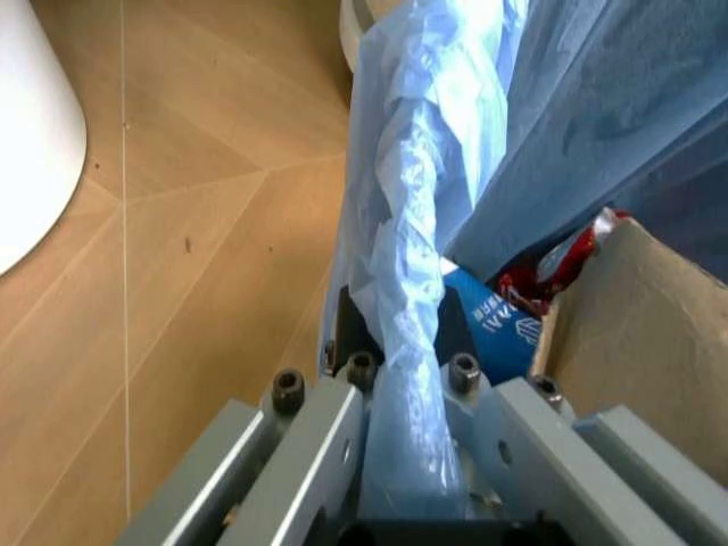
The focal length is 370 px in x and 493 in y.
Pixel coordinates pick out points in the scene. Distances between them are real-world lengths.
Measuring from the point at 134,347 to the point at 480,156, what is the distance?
464 mm

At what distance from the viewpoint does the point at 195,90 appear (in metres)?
0.61

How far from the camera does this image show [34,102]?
433 millimetres

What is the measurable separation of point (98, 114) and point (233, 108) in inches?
8.00

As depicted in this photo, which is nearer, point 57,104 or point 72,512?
point 72,512

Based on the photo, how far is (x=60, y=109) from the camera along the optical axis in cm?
48.0

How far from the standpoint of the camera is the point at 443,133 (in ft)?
0.34

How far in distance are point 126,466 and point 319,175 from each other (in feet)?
1.23

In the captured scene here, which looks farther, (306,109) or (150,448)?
(306,109)

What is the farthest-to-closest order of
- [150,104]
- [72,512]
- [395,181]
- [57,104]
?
[150,104], [57,104], [72,512], [395,181]

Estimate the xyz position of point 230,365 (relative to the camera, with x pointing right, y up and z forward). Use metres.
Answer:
(-0.161, -0.084, 0.448)

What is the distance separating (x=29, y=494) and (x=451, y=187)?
507 millimetres

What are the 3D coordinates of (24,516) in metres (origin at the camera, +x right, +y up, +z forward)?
(-0.351, -0.189, 0.379)

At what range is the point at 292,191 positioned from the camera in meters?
0.55

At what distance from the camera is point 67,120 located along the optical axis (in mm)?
493

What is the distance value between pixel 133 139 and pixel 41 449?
1.106 ft

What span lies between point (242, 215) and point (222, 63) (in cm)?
24.9

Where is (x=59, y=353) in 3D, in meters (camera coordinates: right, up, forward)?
(-0.360, -0.071, 0.432)

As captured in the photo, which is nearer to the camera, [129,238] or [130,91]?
[129,238]

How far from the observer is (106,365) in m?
0.43

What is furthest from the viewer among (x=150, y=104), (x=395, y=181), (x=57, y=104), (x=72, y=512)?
(x=150, y=104)

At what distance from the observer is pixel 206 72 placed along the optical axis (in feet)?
2.05

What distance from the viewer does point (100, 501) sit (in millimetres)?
389
